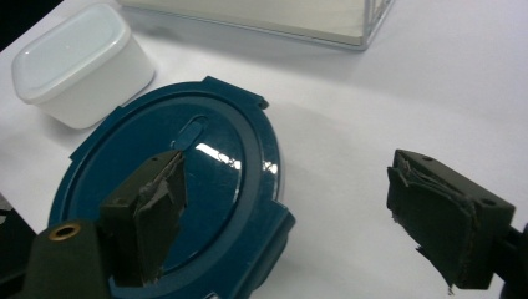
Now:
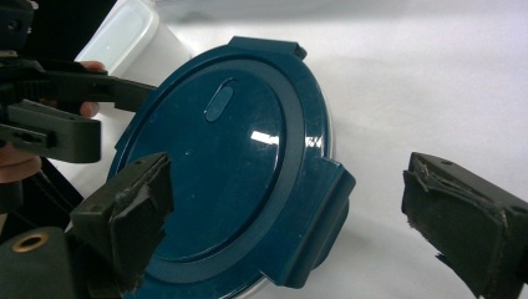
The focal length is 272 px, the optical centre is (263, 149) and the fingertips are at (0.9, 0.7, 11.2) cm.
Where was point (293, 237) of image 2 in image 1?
[242, 263]
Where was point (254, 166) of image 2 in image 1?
[216, 198]
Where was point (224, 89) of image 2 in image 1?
[194, 123]
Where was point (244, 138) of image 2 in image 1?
[209, 172]
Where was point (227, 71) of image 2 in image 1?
[198, 107]
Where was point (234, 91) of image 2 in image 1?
[203, 127]
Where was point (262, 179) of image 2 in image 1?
[222, 210]
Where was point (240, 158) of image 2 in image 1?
[204, 189]
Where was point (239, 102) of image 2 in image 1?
[207, 139]
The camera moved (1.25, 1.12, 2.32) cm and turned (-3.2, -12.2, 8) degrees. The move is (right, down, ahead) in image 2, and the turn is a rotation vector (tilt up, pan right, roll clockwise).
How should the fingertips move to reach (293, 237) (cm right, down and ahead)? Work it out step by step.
Match in image 1: (242, 263)
Lens distortion: small
Corrected for the turn = (242, 263) rotated by (3.2, 12.2, -8) degrees = (315, 245)
Parallax in x = 315 − 293 = 22 px
Pixels from centre = 315 − 263 = 52 px
Depth = (focal length × move right − pixels from centre × move ahead) ÷ parallax = (272 × 1.25 − 52 × 2.32) ÷ 22 = (340 − 120.64) ÷ 22 = 219.36 ÷ 22 = 10.0 cm
Right of the camera = (x − centre x) × depth ÷ focal length = (293 − 263) × 10.0 ÷ 272 = 1.1 cm
Down from the camera = (y − centre y) × depth ÷ focal length = (237 − 149) × 10.0 ÷ 272 = 3.2 cm
Offset = (right, down, depth) − fingertips = (1.1, 3.2, 10.0) − (0.9, 0.7, 11.2) = (0.2, 2.5, -1.2) cm
Would the fingertips close on that exact spot? no
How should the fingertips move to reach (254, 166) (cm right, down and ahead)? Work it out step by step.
Match in image 1: (216, 198)
Lens distortion: small
Corrected for the turn = (216, 198) rotated by (3.2, 12.2, -8) degrees = (280, 184)
Parallax in x = 280 − 254 = 26 px
Pixels from centre = 280 − 263 = 17 px
Depth = (focal length × move right − pixels from centre × move ahead) ÷ parallax = (272 × 1.25 − 17 × 2.32) ÷ 26 = (340 − 39.44) ÷ 26 = 300.56 ÷ 26 = 11.6 cm
Right of the camera = (x − centre x) × depth ÷ focal length = (254 − 263) × 11.6 ÷ 272 = -0.4 cm
Down from the camera = (y − centre y) × depth ÷ focal length = (166 − 149) × 11.6 ÷ 272 = 0.7 cm
Offset = (right, down, depth) − fingertips = (-0.4, 0.7, 11.6) − (0.9, 0.7, 11.2) = (-1.3, 0.0, 0.4) cm
Would the fingertips close on that exact spot? yes
